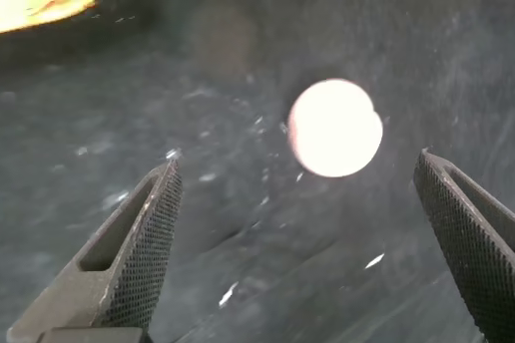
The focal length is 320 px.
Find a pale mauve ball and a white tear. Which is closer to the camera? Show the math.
Pale mauve ball: pixel (334, 125), depth ≈ 22.9 cm
White tear: pixel (376, 259), depth ≈ 31.1 cm
Comparison: 22.9 < 31.1
Closer: pale mauve ball
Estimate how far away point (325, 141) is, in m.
0.23
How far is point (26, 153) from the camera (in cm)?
18.1
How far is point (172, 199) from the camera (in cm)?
11.2
